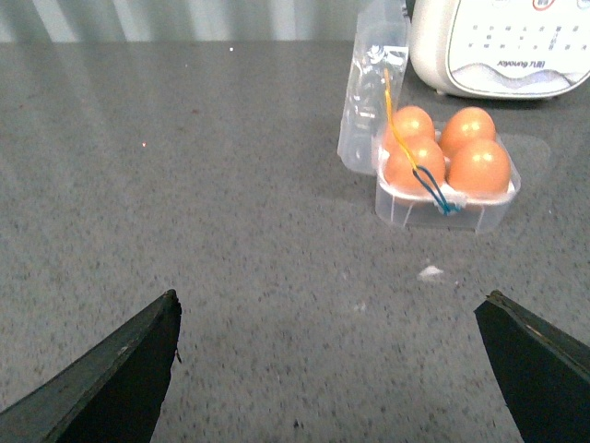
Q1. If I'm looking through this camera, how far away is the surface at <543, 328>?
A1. 8.3 centimeters

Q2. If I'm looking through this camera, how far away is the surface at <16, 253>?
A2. 27.6 centimeters

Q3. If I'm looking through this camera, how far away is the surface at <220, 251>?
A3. 27.0 centimeters

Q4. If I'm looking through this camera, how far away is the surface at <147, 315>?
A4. 8.7 centimeters

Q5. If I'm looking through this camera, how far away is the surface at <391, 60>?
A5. 19.8 centimeters

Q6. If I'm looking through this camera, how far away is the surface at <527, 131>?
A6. 38.7 centimeters

